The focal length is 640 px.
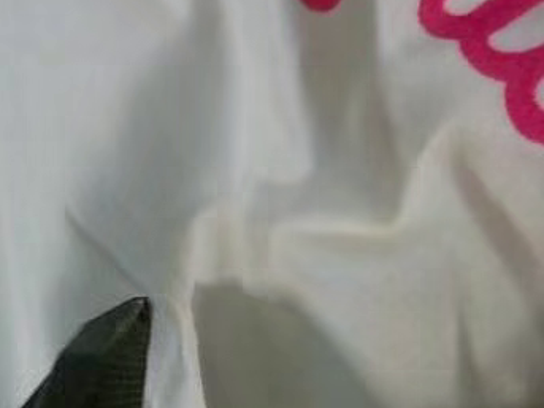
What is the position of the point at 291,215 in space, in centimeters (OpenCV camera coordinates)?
(0.3, 0.2, 9.5)

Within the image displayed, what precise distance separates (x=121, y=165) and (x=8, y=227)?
0.110ft

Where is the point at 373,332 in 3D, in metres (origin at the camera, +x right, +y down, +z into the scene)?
(0.013, 0.017, 0.085)

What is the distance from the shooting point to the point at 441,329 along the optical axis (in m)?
0.08

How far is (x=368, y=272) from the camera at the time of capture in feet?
0.28

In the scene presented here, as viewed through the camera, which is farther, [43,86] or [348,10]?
[43,86]

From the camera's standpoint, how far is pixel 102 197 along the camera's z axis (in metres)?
0.11

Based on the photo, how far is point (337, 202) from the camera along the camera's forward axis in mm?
90

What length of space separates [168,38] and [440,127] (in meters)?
0.04

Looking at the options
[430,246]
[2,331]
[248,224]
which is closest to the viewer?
[430,246]

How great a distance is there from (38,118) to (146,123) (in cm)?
2.6

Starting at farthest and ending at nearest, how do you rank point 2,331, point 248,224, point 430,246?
point 2,331 → point 248,224 → point 430,246

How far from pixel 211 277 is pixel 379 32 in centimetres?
4.7

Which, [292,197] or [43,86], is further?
[43,86]

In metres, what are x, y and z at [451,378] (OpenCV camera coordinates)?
(0.022, 0.022, 0.079)

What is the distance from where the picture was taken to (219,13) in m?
0.09

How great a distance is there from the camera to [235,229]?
0.10 m

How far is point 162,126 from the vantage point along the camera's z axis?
0.10 metres

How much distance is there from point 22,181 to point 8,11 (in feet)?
0.10

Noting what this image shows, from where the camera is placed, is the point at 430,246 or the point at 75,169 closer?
the point at 430,246

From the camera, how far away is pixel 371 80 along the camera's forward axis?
84mm

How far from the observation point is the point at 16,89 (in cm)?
12.0
